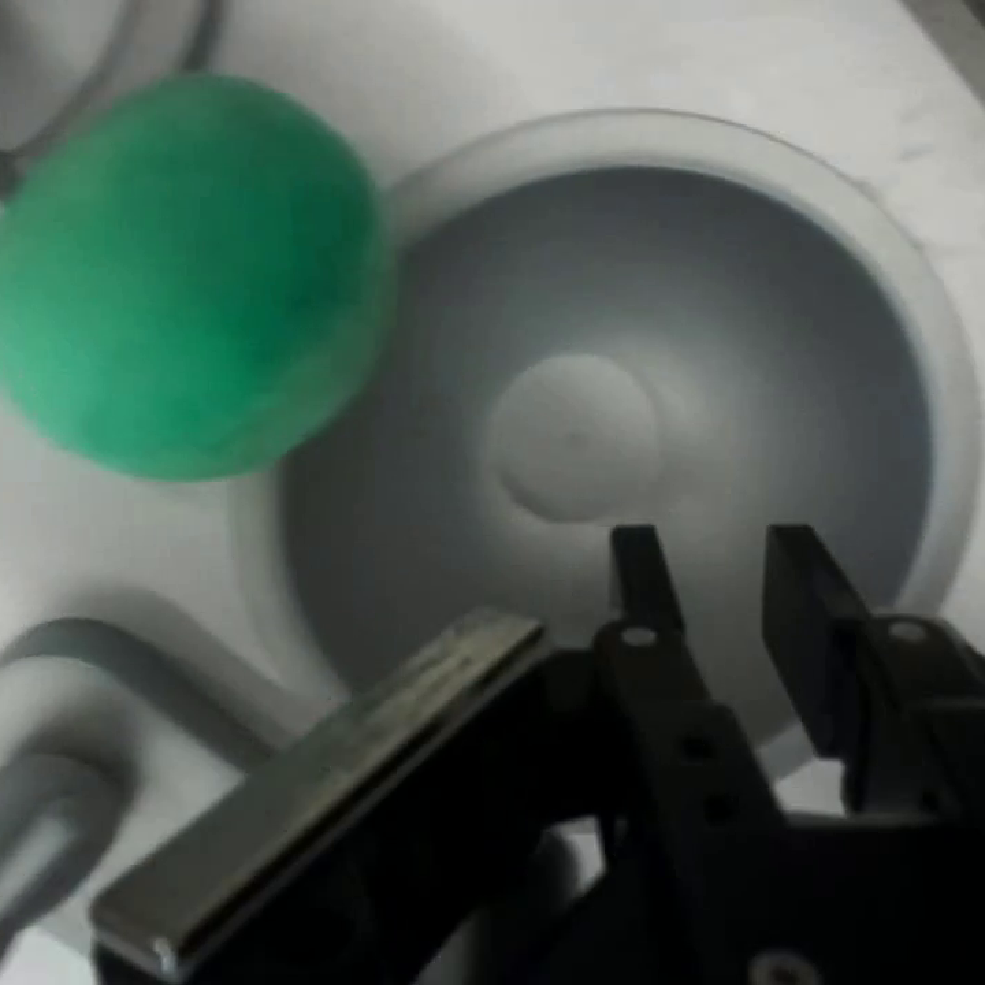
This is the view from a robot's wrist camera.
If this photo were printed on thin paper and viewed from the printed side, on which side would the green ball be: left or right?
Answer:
left
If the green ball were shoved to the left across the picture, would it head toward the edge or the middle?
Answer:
the edge
